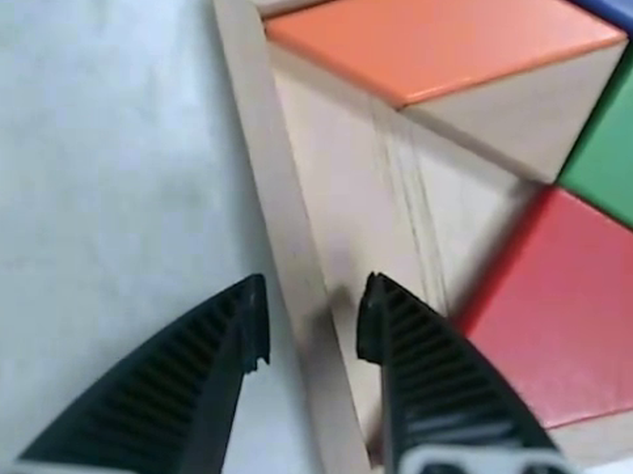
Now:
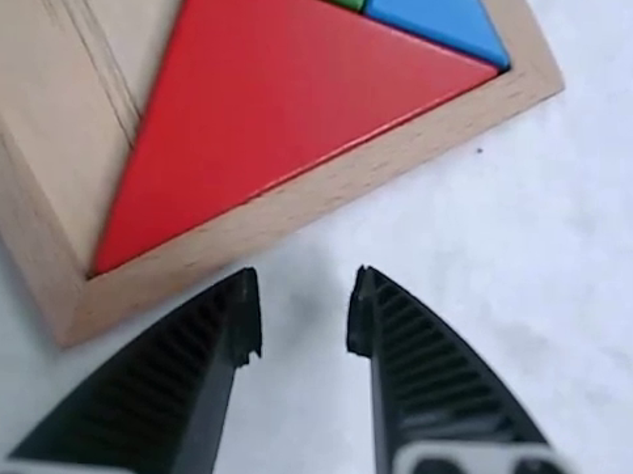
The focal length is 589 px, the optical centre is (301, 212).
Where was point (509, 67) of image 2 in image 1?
out of view
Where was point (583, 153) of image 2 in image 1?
out of view
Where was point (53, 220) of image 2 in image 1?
[348, 398]
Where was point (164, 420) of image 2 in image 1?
on the gripper
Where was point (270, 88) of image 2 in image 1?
[592, 326]
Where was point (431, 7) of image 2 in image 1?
out of view
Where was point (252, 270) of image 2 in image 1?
out of view
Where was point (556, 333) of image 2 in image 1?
out of view
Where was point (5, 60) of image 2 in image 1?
[338, 234]
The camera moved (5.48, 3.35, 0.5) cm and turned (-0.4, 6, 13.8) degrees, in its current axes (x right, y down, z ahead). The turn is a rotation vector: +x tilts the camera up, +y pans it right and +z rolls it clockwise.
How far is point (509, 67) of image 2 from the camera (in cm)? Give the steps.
Match in image 1: out of view, so can't triangulate
Estimated depth ≈ 12.5 cm
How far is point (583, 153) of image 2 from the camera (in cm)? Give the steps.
Match in image 1: out of view, so can't triangulate
Estimated depth ≈ 13.5 cm
